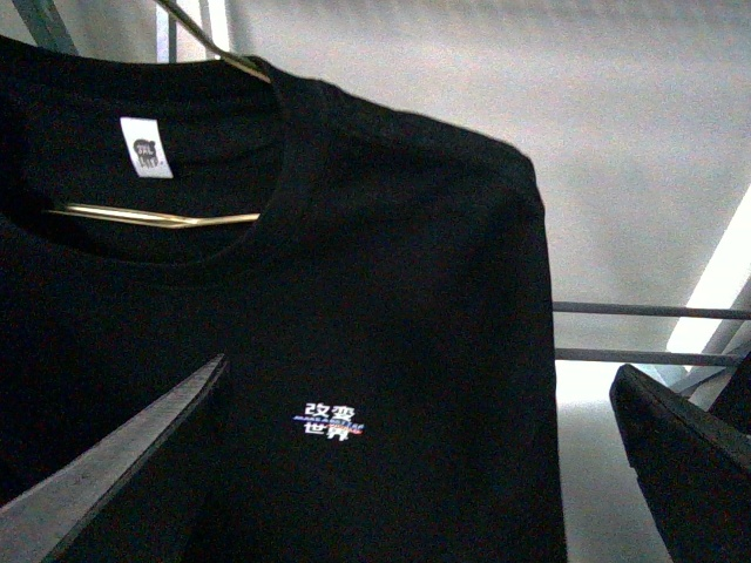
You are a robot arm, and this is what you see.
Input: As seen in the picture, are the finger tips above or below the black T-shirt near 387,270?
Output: Below.
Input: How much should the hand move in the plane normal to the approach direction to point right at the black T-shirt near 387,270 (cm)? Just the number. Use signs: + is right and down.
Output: (-0.4, 4.3)
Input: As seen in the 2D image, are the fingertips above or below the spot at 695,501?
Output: Above.
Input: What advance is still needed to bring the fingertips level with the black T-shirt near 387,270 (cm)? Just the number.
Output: 13.0
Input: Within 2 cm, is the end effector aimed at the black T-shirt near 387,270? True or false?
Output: False.
